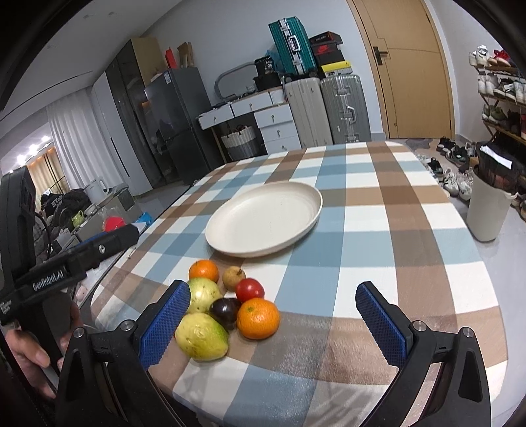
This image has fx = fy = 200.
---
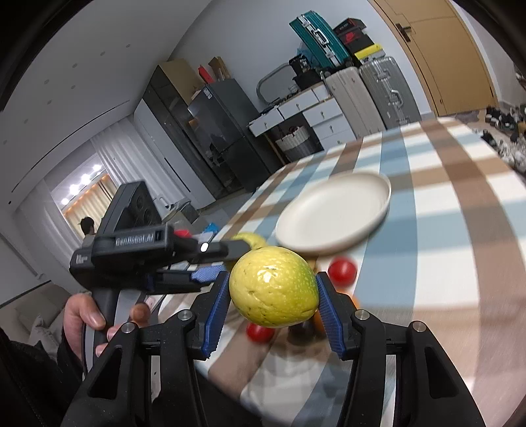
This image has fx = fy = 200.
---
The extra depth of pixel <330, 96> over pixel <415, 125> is 1.033 m.
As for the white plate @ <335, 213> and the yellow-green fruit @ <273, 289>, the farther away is the white plate.
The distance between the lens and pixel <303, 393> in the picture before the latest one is 0.124 m.
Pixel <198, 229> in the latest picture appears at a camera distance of 1.884 m.
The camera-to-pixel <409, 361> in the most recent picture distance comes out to 0.051 m.
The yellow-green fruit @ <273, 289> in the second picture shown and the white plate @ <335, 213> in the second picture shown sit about 0.245 m from each other.
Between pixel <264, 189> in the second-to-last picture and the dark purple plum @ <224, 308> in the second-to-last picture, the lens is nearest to the dark purple plum @ <224, 308> in the second-to-last picture.
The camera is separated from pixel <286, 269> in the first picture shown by 0.246 m.
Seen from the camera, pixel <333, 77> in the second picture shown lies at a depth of 1.279 m.
